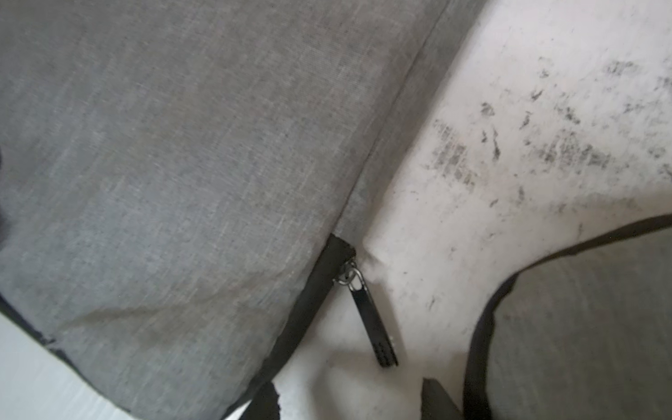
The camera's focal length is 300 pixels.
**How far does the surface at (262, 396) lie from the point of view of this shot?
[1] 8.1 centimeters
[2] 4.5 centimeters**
1

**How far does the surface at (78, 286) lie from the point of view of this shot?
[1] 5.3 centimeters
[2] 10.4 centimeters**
2

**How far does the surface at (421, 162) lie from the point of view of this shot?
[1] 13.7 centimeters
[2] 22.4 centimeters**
1

